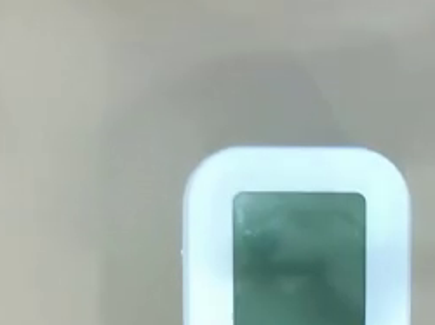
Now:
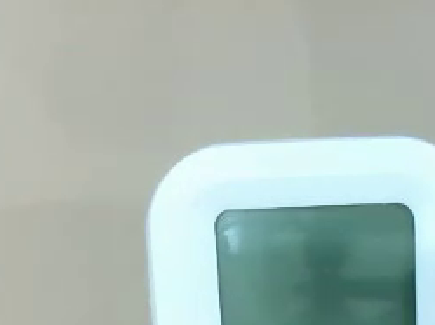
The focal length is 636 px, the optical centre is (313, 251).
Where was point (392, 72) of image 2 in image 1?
[191, 85]
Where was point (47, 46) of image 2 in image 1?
out of view
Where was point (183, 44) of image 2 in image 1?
out of view
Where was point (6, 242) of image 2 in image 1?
out of view
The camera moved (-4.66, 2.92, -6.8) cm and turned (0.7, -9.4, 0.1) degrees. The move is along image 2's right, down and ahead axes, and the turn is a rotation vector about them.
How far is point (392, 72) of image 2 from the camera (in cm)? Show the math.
Match in image 1: (191, 85)
Lens distortion: too large to triangulate
Depth by eye ~ 30.3 cm
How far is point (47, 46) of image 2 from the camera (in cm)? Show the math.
Match in image 1: out of view, so can't triangulate
Depth by eye ~ 31.3 cm
